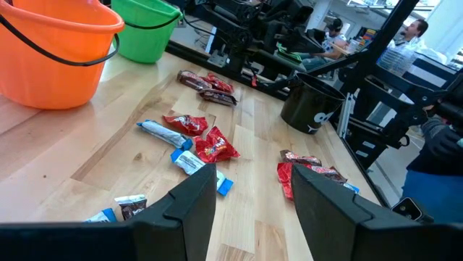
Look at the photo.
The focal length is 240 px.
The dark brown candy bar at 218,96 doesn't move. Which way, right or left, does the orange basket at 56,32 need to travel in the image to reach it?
Right
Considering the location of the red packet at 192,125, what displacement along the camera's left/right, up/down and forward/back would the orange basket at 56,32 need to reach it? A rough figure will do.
Right 114 millimetres, down 93 millimetres, forward 159 millimetres
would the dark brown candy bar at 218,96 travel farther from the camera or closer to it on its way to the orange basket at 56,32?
Closer
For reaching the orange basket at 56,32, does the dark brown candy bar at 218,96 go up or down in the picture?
Up
